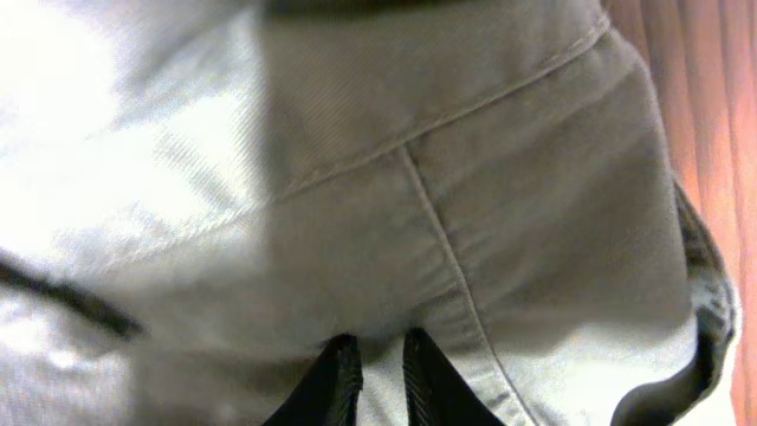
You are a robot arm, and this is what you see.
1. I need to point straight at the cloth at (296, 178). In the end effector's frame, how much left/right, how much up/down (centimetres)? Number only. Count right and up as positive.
[-2, 4]
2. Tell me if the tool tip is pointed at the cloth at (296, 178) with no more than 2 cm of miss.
No
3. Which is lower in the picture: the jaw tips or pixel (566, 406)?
Pixel (566, 406)
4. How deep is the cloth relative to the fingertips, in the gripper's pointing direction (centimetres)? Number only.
1
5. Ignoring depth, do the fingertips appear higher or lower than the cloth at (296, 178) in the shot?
Lower
